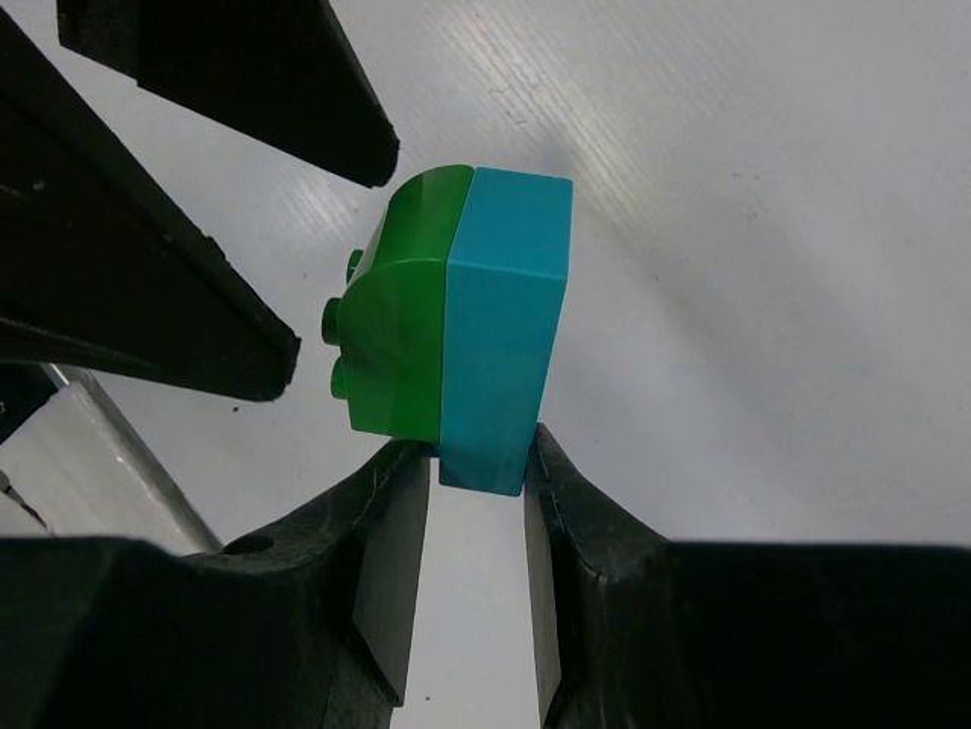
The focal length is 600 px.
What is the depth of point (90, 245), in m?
0.070
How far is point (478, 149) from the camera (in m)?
0.332
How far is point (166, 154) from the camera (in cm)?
36.8
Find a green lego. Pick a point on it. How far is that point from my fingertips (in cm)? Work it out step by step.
Where the fingertips would meet: pixel (476, 435), depth ≈ 14.9 cm
Green lego: pixel (386, 325), depth ≈ 10.4 cm
Ahead = object depth - fingertip depth = 10.4 - 14.9 = -4.5 cm
Right of the fingertips ≈ -1.4 cm
Down from the fingertips ≈ -2.5 cm
Total distance = √(ahead² + right² + down²) = √((-4.5)² + (-1.4)² + (-2.5)²) = 5.3 cm
